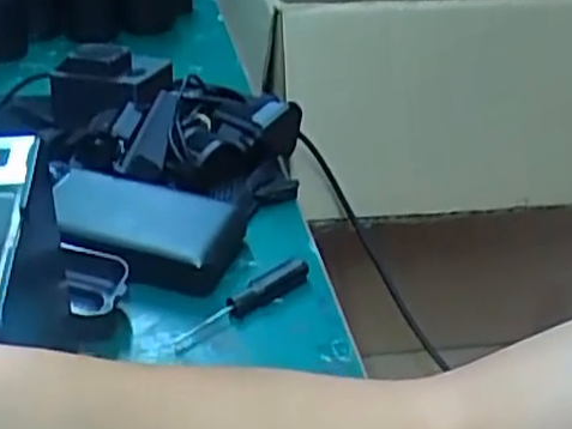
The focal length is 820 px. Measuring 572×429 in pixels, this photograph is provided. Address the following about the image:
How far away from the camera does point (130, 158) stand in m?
0.555

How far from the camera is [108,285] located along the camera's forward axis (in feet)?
1.607

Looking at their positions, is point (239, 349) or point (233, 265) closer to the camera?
point (239, 349)

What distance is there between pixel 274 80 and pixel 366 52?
0.095 m

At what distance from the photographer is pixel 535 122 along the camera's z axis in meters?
0.711

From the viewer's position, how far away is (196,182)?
592mm

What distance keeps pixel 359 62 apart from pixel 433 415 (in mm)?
558

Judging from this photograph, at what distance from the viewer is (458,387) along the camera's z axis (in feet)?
1.010

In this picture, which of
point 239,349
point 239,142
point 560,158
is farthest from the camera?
point 560,158

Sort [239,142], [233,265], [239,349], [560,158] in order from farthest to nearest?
[560,158] → [239,142] → [233,265] → [239,349]

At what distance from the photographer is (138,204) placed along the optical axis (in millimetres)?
523

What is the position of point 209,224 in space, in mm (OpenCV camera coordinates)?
(-48, 6, 512)

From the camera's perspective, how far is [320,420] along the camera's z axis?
0.278 m

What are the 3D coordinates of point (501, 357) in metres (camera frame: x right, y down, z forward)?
(0.081, 0.054, 0.313)

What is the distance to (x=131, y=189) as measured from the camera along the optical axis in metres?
0.539

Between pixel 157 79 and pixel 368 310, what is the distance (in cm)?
35.0

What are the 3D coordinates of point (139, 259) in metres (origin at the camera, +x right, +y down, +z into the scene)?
(-0.088, 0.027, 0.492)

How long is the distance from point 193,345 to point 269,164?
0.574ft

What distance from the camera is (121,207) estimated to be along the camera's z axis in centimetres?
52.6

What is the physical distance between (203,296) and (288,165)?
18.7cm

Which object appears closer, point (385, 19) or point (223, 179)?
point (223, 179)

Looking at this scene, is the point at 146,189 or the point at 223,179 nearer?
the point at 146,189

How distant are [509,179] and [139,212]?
0.357 meters
